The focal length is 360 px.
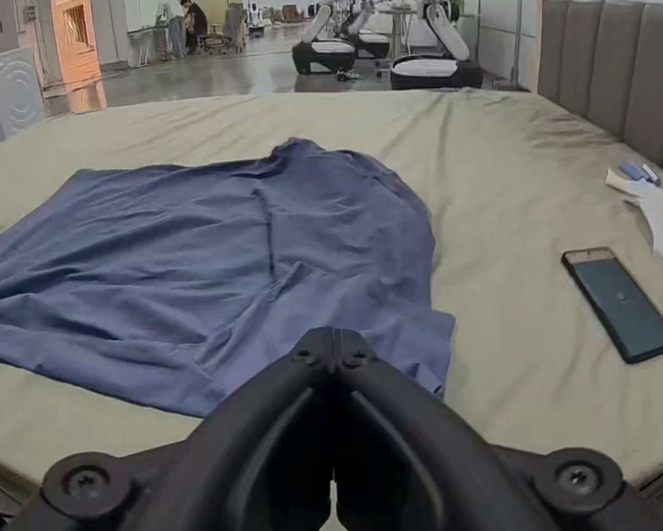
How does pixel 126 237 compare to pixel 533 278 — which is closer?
pixel 533 278

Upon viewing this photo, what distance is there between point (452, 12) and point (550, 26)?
68.18 inches

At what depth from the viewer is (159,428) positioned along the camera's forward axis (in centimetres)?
24.3

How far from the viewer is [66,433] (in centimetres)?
22.2

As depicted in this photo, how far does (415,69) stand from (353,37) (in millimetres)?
2559

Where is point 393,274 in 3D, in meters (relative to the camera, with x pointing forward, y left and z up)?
(0.356, -0.062, -0.010)

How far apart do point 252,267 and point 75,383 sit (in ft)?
0.709

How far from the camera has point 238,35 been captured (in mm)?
5950

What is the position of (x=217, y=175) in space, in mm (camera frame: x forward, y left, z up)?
(557, 189, 143)

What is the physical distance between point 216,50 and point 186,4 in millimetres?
1277

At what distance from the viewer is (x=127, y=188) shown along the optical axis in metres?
0.531

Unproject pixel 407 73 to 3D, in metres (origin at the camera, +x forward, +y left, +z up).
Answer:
(2.315, -0.571, 1.379)

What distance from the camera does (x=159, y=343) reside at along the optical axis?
0.957ft

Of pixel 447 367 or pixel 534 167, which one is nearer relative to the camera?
pixel 447 367

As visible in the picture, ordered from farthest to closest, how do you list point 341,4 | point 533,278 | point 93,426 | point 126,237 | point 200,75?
1. point 200,75
2. point 341,4
3. point 126,237
4. point 533,278
5. point 93,426

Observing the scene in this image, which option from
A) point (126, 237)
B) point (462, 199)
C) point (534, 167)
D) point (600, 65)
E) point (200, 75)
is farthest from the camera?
point (200, 75)

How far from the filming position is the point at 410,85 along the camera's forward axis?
2363mm

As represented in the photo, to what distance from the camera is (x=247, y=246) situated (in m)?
0.410

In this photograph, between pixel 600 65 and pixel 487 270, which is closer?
pixel 487 270

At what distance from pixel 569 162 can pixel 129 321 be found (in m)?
0.742

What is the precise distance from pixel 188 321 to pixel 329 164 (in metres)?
0.311

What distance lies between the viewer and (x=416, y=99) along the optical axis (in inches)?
37.64

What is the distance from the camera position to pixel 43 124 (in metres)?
1.022
